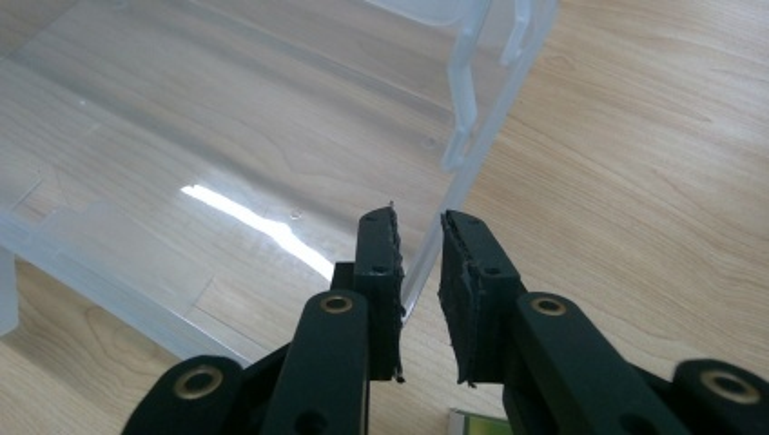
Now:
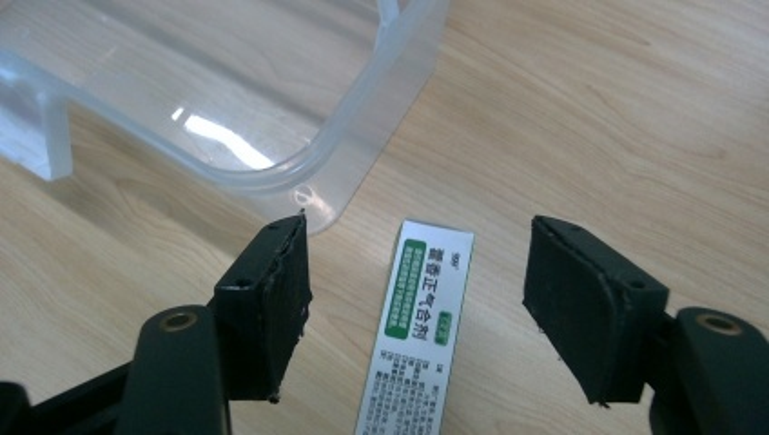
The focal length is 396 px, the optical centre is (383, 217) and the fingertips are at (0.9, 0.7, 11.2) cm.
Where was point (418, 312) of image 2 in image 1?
out of view
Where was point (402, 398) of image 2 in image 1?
out of view
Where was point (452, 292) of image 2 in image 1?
out of view
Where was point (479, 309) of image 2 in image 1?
out of view
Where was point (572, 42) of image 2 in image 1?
[625, 120]
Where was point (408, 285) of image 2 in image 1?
out of view
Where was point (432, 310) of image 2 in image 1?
out of view
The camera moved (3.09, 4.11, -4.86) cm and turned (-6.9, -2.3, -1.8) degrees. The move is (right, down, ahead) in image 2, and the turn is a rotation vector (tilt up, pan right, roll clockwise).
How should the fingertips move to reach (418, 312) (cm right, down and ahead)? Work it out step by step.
In image 1: out of view, so can't triangulate
Depth by eye ~ 13.7 cm
Right of the camera = (x - centre x) * depth / focal length = (418 - 383) * 13.7 / 396 = 1.2 cm
Down from the camera = (y - centre y) * depth / focal length = (312 - 217) * 13.7 / 396 = 3.3 cm
Offset = (right, down, depth) - fingertips = (1.2, 3.3, 13.7) - (0.9, 0.7, 11.2) = (0.3, 2.6, 2.5) cm
Between the fingers? no
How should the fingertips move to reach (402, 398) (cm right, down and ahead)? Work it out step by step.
In image 1: out of view, so can't triangulate
Depth by eye ~ 12.9 cm
Right of the camera = (x - centre x) * depth / focal length = (402 - 383) * 12.9 / 396 = 0.6 cm
Down from the camera = (y - centre y) * depth / focal length = (398 - 217) * 12.9 / 396 = 5.9 cm
Offset = (right, down, depth) - fingertips = (0.6, 5.9, 12.9) - (0.9, 0.7, 11.2) = (-0.3, 5.2, 1.7) cm
Between the fingers? no
